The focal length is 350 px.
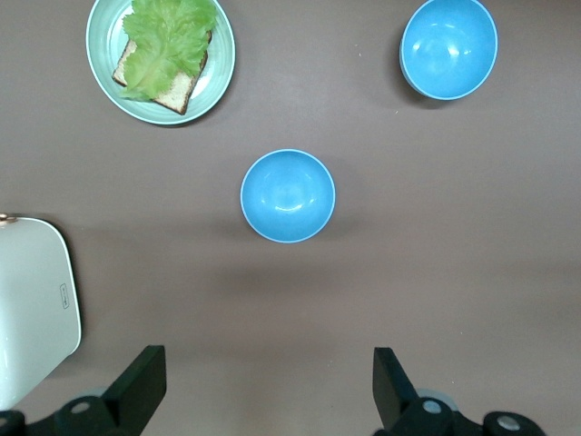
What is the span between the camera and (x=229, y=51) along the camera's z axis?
0.494 meters

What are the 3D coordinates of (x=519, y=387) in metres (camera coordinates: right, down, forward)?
(0.419, 0.306, 0.645)

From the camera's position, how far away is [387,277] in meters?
0.588

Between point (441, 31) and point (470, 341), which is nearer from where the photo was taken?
point (441, 31)

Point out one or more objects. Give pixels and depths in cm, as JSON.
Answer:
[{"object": "blue bowl", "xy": [287, 194], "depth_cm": 54.2}]

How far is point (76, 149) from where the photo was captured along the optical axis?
0.521 m

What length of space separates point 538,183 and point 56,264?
0.760 meters

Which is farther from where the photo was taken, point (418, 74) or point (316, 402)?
point (316, 402)

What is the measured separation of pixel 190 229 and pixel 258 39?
301 millimetres

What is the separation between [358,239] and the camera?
57.2 centimetres

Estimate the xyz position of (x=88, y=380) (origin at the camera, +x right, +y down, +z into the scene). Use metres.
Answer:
(-0.350, 0.270, 0.595)

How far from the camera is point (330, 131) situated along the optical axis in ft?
1.764

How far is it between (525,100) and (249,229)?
47.7cm

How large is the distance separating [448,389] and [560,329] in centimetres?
22.6

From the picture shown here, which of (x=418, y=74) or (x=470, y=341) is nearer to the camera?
(x=418, y=74)

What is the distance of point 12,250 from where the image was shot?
0.438 meters

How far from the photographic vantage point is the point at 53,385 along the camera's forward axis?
1.946ft

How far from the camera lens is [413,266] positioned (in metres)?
0.587
